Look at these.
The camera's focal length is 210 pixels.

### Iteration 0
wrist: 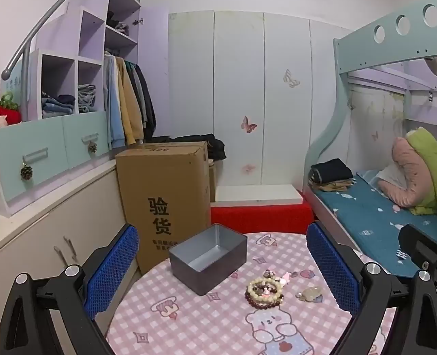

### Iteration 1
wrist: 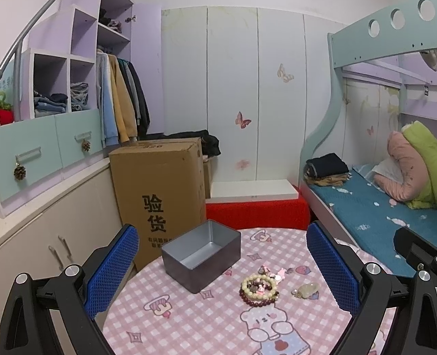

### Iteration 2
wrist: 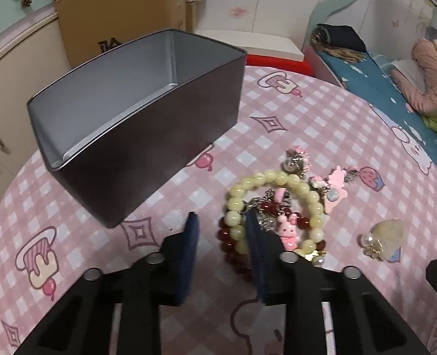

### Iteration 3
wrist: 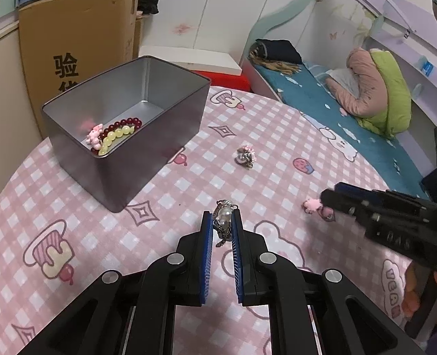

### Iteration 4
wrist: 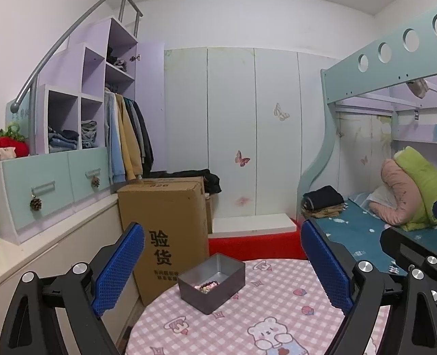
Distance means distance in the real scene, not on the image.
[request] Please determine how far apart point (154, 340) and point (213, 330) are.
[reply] 12.0 cm
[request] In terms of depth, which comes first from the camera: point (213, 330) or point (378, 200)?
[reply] point (213, 330)
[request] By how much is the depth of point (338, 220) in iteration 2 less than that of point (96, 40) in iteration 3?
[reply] 37.7 cm
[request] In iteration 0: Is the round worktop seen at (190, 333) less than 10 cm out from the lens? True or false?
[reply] false
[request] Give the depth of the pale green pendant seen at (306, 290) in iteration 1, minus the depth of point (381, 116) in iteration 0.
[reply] -115.8 cm
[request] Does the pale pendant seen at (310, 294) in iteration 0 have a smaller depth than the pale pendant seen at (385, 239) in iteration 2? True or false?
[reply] false
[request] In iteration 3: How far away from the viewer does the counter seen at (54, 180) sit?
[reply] 15.8 cm
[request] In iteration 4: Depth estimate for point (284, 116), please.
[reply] 166.1 cm
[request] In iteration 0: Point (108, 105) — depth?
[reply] 103.1 cm
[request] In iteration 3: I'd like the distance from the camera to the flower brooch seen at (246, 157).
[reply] 22.7 cm
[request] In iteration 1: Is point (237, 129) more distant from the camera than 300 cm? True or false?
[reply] false
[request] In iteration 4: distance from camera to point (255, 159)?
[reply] 173.3 cm
